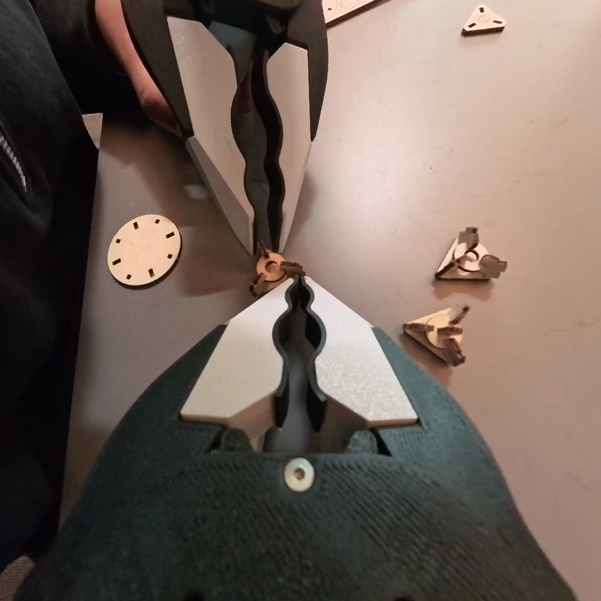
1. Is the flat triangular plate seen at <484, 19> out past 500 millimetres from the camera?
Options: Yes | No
No
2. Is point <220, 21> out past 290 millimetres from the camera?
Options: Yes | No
No
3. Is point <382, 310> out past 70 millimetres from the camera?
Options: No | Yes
Yes
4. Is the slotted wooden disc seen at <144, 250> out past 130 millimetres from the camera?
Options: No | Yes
Yes
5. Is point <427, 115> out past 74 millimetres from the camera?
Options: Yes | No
Yes
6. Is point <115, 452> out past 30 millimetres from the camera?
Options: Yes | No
Yes
